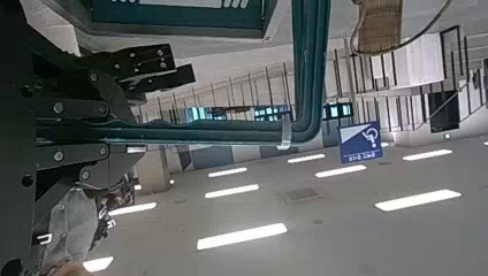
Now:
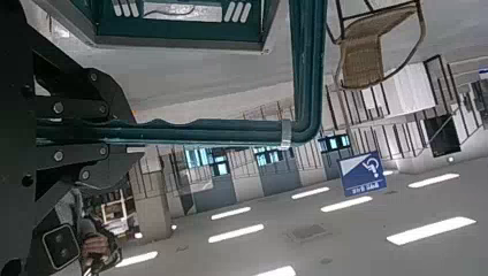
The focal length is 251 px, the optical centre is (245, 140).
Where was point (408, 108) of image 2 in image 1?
[415, 81]
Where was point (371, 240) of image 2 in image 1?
[360, 206]
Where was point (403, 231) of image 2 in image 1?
[391, 199]
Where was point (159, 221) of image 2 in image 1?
[158, 176]
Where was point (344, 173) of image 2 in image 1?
[343, 140]
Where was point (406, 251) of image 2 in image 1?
[393, 217]
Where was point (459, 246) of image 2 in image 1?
[442, 215]
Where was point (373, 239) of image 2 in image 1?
[362, 205]
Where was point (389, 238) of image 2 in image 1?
[377, 205]
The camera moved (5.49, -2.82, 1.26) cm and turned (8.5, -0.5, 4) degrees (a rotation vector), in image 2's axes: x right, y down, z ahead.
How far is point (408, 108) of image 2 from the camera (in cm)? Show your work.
Match in image 1: (415, 81)
Lens distortion: small
With the camera's turn undone = (415, 81) rotated by (-8.5, 0.5, -4) degrees = (410, 108)
Disparity in x = 410 - 408 = 2 px, too small to triangulate
Depth by eye ~ 473.2 cm
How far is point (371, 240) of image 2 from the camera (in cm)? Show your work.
Match in image 1: (360, 206)
Lens distortion: small
With the camera's turn undone = (360, 206) rotated by (-8.5, 0.5, -4) degrees = (374, 239)
Disparity in x = 374 - 371 = 3 px, too small to triangulate
Depth by eye ~ 357.1 cm
